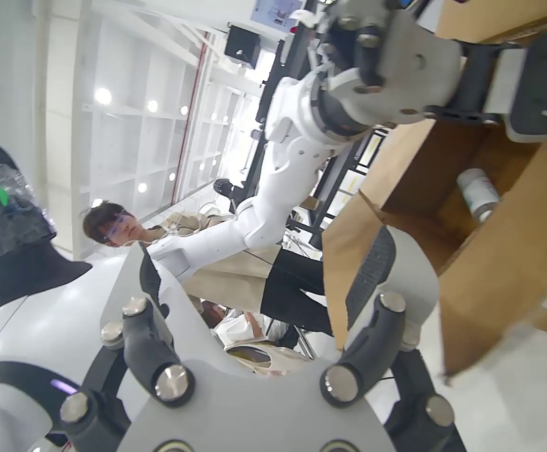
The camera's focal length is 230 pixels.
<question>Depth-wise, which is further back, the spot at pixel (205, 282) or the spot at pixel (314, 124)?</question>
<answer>the spot at pixel (205, 282)</answer>
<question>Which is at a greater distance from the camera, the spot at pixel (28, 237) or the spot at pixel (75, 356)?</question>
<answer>the spot at pixel (28, 237)</answer>
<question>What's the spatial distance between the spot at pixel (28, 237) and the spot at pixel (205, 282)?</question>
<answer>about 0.71 metres</answer>
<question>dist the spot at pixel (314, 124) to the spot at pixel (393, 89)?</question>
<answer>about 0.08 metres</answer>
